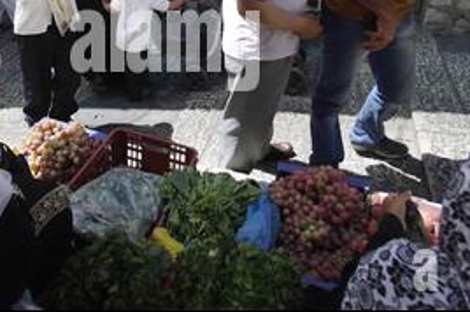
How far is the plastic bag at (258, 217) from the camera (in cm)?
253.1
